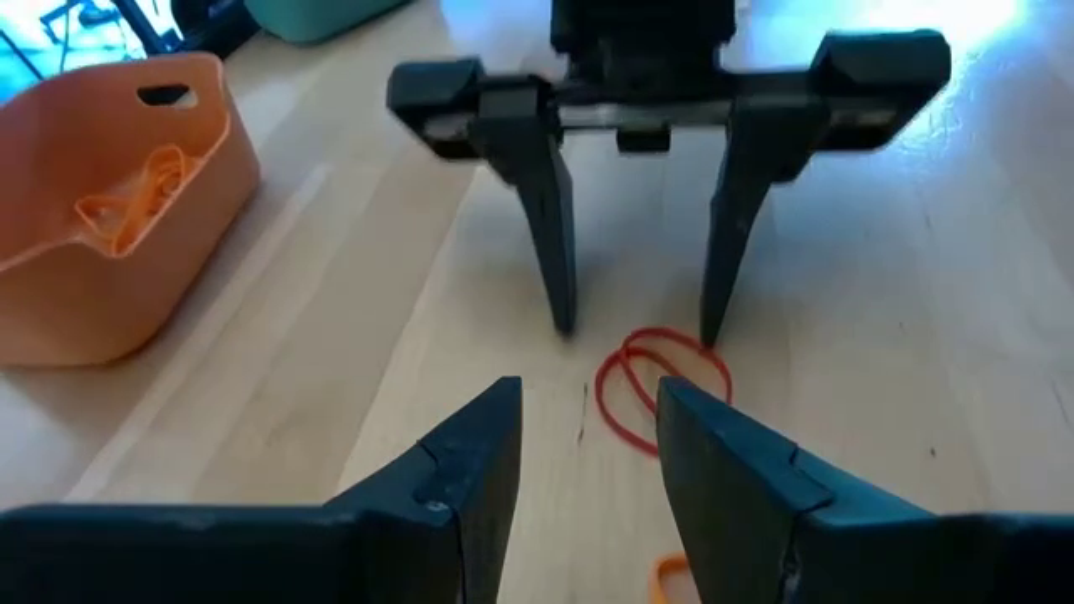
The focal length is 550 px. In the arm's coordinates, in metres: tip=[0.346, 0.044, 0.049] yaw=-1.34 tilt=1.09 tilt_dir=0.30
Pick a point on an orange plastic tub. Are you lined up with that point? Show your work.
Orange plastic tub: pixel (91, 292)
Going straight down, the gripper lands at: (606, 516)
Gap right in the image ≈ -0.173 m
Gap up in the image ≈ 0.072 m
Image right, in the arm's axes = (cos(yaw), sin(yaw)) = (cos(-1.34), sin(-1.34)) = (0.229, -0.973)
Image up, in the arm's axes = (-sin(yaw), cos(yaw)) = (0.973, 0.229)
Move = gap right * image right + gap up * image up = -0.173 * (0.229, -0.973) + 0.072 * (0.973, 0.229) = (0.030, 0.185) m
New position = tip + move = (0.346, 0.044) + (0.030, 0.185) = (0.376, 0.229) m
Length of the move = sqrt(0.030^2 + 0.185^2) = 0.187 m
Lined up (within 0.02 m)? 0.187 >= 0.02, so no
